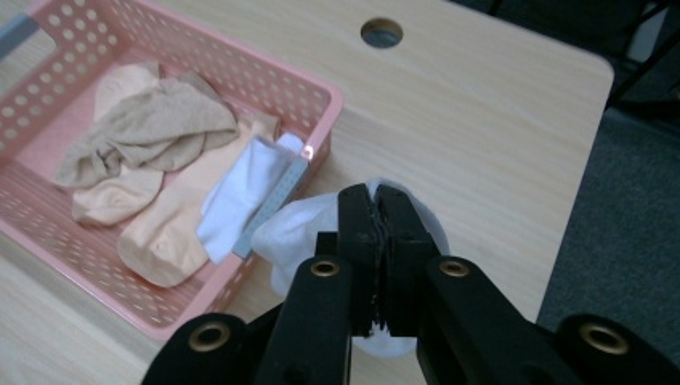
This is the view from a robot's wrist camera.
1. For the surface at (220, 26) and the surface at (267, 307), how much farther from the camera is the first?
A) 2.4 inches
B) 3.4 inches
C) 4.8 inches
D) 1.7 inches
C
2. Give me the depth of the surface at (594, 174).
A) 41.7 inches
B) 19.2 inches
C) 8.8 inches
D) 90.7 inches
A
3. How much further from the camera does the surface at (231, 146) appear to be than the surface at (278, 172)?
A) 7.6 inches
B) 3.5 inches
B
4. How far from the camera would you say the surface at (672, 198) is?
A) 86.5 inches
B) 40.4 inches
B
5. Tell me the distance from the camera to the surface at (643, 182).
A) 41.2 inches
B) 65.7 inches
A
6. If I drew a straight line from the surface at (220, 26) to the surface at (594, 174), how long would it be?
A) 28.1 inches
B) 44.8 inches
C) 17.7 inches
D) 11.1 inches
B
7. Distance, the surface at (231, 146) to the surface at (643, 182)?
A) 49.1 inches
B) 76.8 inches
A
